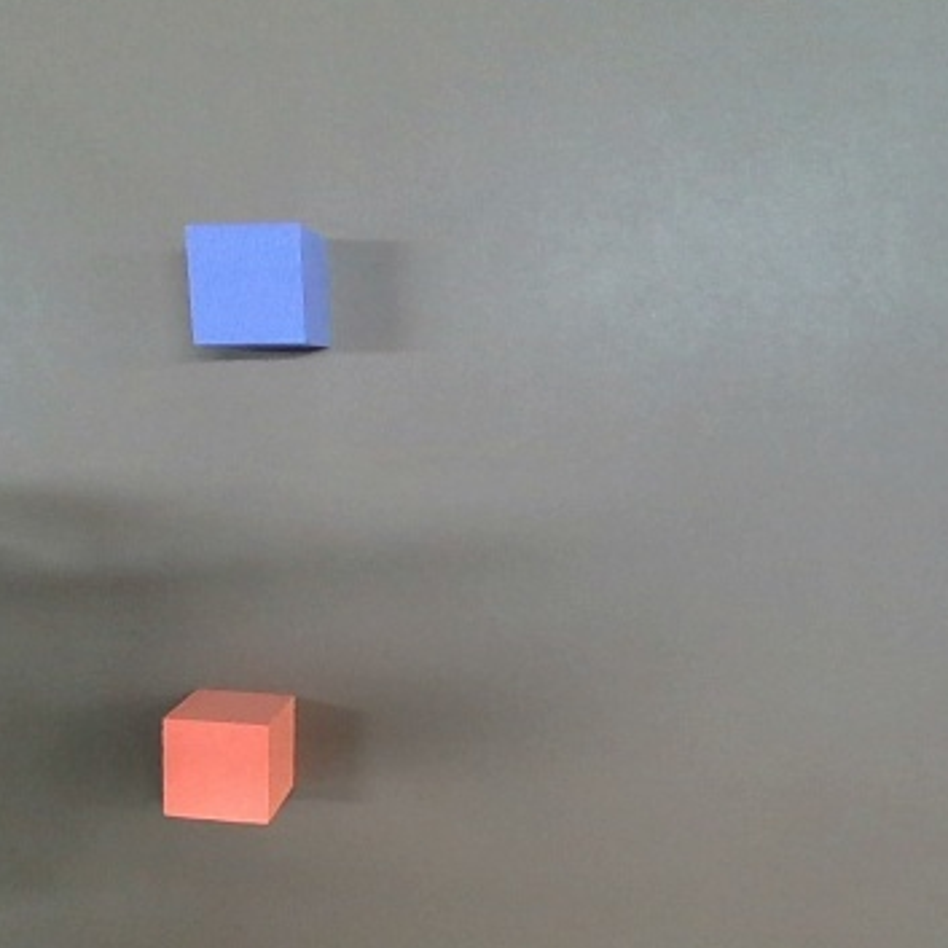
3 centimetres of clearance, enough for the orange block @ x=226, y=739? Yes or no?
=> no
